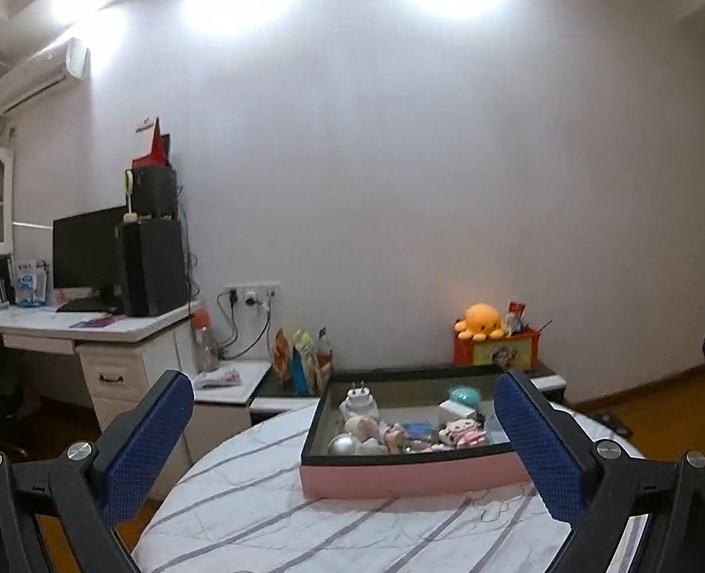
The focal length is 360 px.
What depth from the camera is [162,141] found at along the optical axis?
128.9 centimetres

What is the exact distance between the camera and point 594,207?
1443 millimetres

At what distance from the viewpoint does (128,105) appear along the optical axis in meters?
1.429

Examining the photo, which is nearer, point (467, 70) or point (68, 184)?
point (467, 70)

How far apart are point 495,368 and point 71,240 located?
1805 mm

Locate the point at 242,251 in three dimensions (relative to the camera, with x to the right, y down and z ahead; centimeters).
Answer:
(-46.9, -15.0, 150.9)

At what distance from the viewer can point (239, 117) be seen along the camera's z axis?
1430mm

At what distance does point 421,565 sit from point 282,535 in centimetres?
13.2

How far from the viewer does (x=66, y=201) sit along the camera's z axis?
1507 mm

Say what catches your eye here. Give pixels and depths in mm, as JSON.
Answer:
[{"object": "monitor", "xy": [89, 256], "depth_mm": 1361}, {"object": "teal round case", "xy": [466, 397], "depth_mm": 499}, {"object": "striped white cloth", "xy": [349, 546], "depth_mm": 271}, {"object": "orange plush octopus", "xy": [485, 321], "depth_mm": 1320}, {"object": "white plug adapter", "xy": [359, 398], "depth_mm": 484}, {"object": "doll", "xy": [395, 439], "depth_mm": 403}]

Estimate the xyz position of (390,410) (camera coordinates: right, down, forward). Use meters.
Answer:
(0.060, 0.193, 0.545)

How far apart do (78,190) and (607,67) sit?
9.613 ft

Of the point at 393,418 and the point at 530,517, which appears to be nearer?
the point at 530,517

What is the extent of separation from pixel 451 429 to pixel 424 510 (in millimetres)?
108

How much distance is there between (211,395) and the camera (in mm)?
1228

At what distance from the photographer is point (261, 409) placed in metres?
1.207

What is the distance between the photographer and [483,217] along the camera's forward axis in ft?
4.818

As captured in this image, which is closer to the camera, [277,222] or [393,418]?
[393,418]
